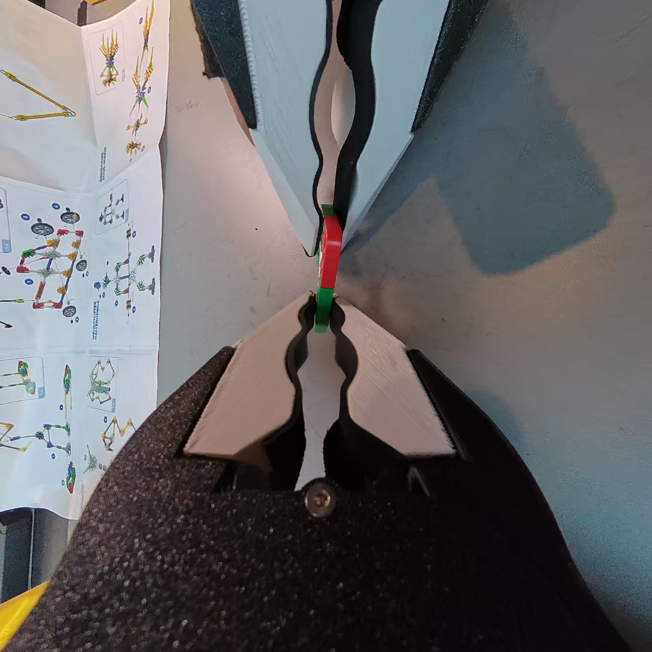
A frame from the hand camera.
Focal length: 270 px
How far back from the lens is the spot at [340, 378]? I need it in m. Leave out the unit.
0.152

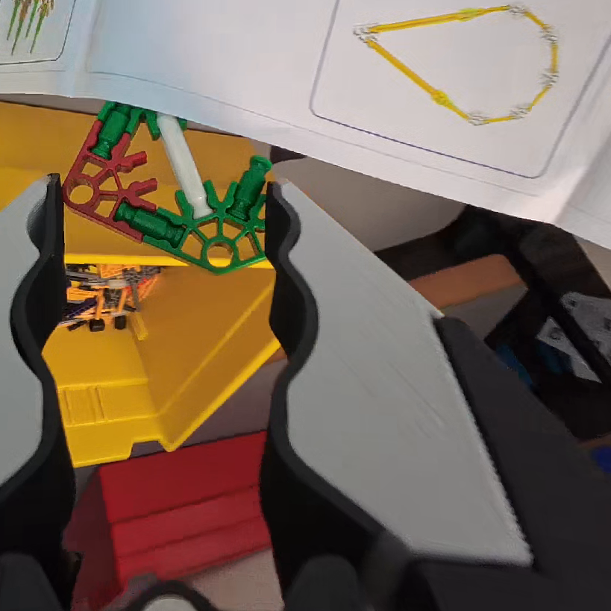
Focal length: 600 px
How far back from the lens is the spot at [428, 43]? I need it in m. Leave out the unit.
0.180

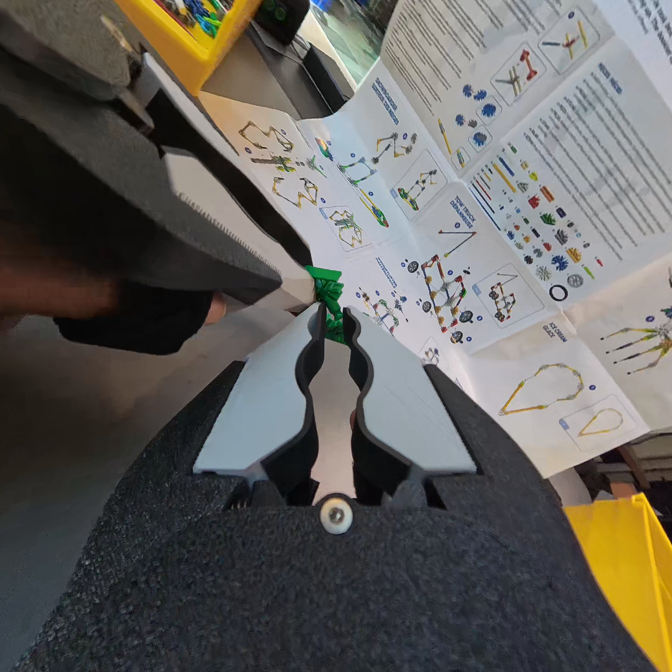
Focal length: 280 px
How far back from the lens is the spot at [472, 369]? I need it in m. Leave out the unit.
0.378

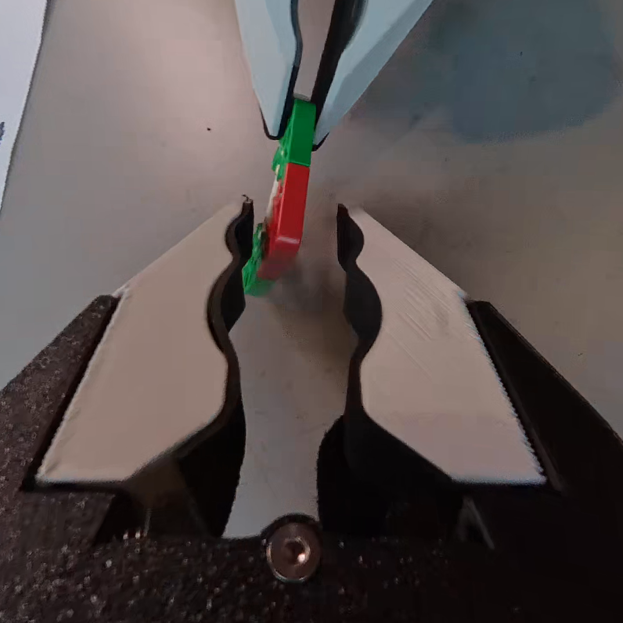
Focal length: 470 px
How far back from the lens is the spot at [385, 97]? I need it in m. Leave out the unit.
0.160

